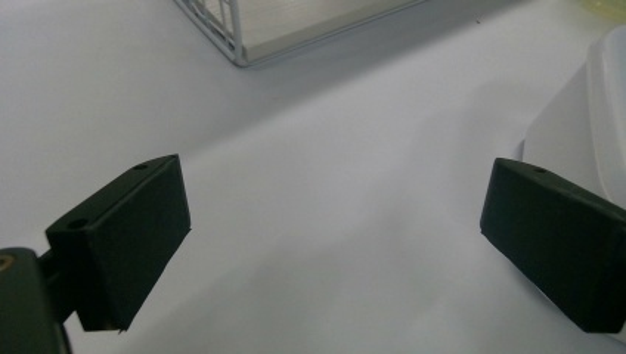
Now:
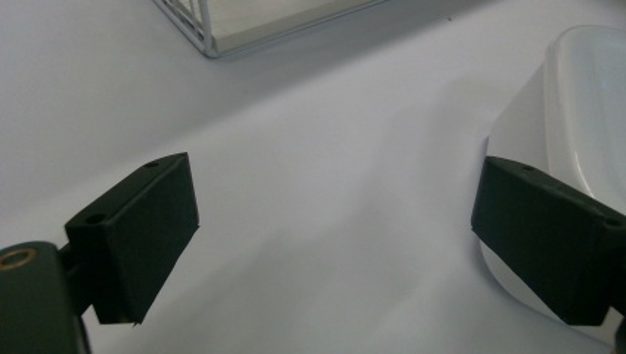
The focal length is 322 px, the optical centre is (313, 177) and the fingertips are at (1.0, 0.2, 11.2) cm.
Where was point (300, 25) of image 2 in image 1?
[328, 32]
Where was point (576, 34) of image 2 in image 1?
[623, 32]
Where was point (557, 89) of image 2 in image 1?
[603, 89]
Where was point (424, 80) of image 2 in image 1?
[454, 84]
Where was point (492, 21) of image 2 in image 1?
[524, 22]
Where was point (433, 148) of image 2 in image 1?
[464, 153]
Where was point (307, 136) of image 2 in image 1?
[333, 142]
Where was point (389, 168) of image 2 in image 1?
[415, 174]
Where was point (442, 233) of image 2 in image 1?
[472, 239]
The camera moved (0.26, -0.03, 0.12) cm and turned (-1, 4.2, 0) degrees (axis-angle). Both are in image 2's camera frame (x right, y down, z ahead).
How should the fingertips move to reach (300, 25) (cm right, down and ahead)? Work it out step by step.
In image 1: (328, 32)
Lens distortion: small
With the camera's turn undone = (328, 32) rotated by (1, -4.2, 0) degrees = (304, 25)
Shift in x = 304 - 300 = 4 px, too small to triangulate
Depth ≈ 22.2 cm
Right of the camera = (x - centre x) * depth / focal length = (300 - 313) * 22.2 / 322 = -0.9 cm
Down from the camera = (y - centre y) * depth / focal length = (25 - 177) * 22.2 / 322 = -10.5 cm
From the fingertips = (right, down, depth) - fingertips = (-0.9, -10.5, 22.2) - (1.0, 0.2, 11.2) = (-1.9, -10.7, 11.0) cm
Between the fingers? no
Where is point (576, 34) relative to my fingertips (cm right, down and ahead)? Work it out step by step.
In image 1: (623, 32)
Lens distortion: small
With the camera's turn undone = (623, 32) rotated by (1, -4.2, 0) degrees = (583, 35)
Shift in x = 583 - 576 = 7 px, too small to triangulate
Depth ≈ 15.6 cm
Right of the camera ≈ 12.9 cm
Down from the camera ≈ -7.0 cm
From the fingertips = (right, down, depth) - fingertips = (12.9, -7.0, 15.6) - (1.0, 0.2, 11.2) = (11.9, -7.2, 4.4) cm
Between the fingers? no
